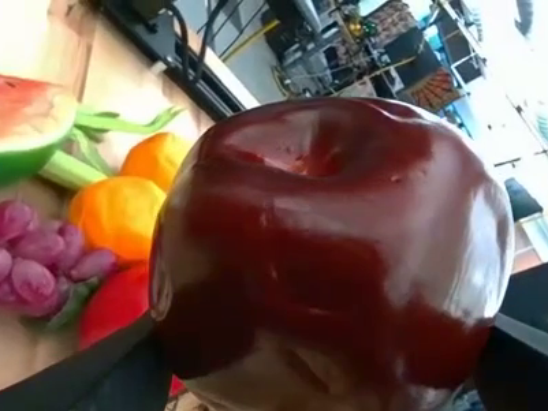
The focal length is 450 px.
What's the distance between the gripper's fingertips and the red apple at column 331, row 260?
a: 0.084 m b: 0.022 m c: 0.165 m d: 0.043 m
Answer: d
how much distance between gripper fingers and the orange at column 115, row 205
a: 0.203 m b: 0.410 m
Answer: a
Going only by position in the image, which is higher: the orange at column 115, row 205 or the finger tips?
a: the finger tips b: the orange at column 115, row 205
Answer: b
